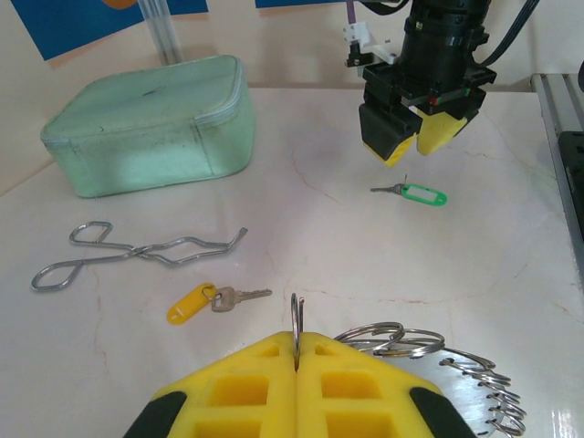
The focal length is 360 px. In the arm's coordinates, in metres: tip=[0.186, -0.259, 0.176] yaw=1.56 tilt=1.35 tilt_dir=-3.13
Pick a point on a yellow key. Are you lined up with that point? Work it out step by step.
Yellow key: pixel (183, 310)
Spot straight below the gripper: below the image
Error right in the image ≈ -0.122 m
Error up in the image ≈ 0.144 m
Image right, in the arm's axes = (cos(yaw), sin(yaw)) = (cos(1.56), sin(1.56)) = (0.011, 1.000)
Image up, in the arm's axes = (-sin(yaw), cos(yaw)) = (-1.000, 0.011)
Move = error right × image right + error up × image up = -0.122 × (0.011, 1.000) + 0.144 × (-1.000, 0.011) = (-0.145, -0.120) m
Goal = tip + move = (0.186, -0.259) + (-0.145, -0.120) = (0.041, -0.379) m
Distance to move = √((-0.145)² + (-0.120)²) = 0.188 m
Lined up (within 0.02 m)? 0.188 ≥ 0.02, so no
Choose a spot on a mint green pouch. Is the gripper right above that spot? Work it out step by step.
Mint green pouch: pixel (167, 125)
Spot straight below the gripper: below the image
Error right in the image ≈ -0.164 m
Error up in the image ≈ 0.352 m
Image right, in the arm's axes = (cos(yaw), sin(yaw)) = (cos(1.56), sin(1.56)) = (0.011, 1.000)
Image up, in the arm's axes = (-sin(yaw), cos(yaw)) = (-1.000, 0.011)
Move = error right × image right + error up × image up = -0.164 × (0.011, 1.000) + 0.352 × (-1.000, 0.011) = (-0.354, -0.160) m
Goal = tip + move = (0.186, -0.259) + (-0.354, -0.160) = (-0.168, -0.419) m
Distance to move = √((-0.354)² + (-0.160)²) = 0.388 m
Lined up (within 0.02 m)? 0.388 ≥ 0.02, so no
